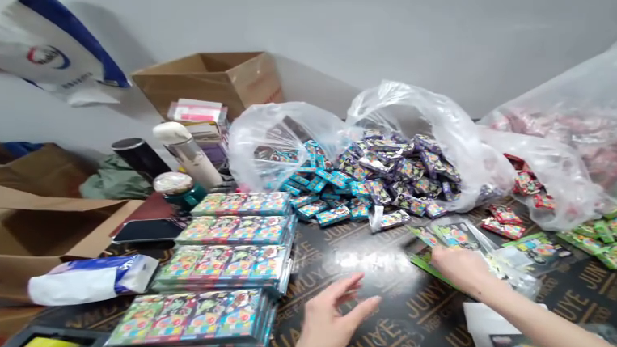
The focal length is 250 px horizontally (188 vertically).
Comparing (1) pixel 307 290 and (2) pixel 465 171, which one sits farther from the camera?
(2) pixel 465 171

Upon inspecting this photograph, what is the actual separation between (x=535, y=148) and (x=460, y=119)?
7.17 inches

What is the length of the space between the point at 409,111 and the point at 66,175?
1750 millimetres

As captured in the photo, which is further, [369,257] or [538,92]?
[538,92]

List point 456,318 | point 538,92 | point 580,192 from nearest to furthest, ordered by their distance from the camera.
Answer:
1. point 456,318
2. point 580,192
3. point 538,92

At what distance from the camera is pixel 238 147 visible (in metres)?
0.629

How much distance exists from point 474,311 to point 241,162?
24.55 inches

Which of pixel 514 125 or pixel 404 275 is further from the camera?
pixel 514 125

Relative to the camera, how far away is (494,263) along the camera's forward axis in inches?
17.04

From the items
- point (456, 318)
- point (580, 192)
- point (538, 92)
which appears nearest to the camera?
point (456, 318)

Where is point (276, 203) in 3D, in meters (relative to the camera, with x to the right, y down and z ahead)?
(-0.063, 0.087, 0.557)

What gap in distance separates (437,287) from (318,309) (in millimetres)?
288

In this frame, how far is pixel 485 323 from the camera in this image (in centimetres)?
33.1

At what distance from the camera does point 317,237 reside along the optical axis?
0.578 metres

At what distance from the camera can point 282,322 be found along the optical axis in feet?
1.328

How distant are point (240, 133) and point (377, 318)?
22.06 inches

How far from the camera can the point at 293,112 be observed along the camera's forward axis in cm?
58.9

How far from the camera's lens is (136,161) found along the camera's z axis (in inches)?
27.43

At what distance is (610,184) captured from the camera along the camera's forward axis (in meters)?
0.481

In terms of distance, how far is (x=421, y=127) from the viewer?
0.809m

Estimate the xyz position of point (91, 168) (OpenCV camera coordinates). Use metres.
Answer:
(-1.178, -0.007, 1.708)

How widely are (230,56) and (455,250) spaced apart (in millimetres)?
1139

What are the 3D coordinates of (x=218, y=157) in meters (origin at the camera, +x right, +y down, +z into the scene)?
(-0.244, -0.053, 0.808)
